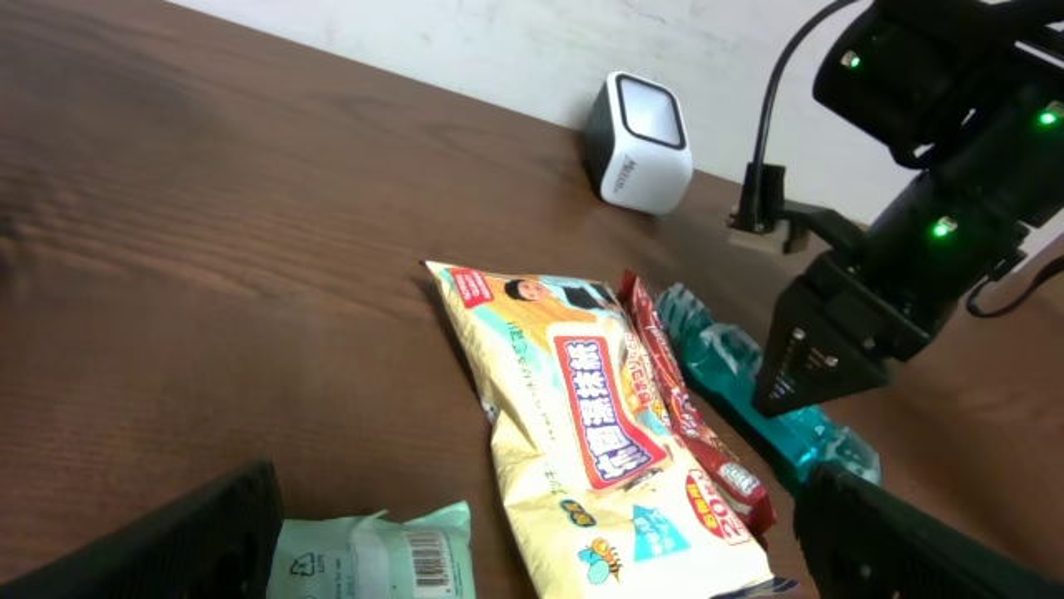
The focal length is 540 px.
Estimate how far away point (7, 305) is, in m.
0.231
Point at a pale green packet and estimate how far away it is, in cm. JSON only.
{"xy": [344, 558], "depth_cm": 19.0}
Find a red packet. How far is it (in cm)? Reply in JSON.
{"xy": [737, 483], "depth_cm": 27.8}
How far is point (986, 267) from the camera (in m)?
0.253
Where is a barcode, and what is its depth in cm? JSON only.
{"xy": [426, 541], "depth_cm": 20.8}
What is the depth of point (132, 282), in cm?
26.2
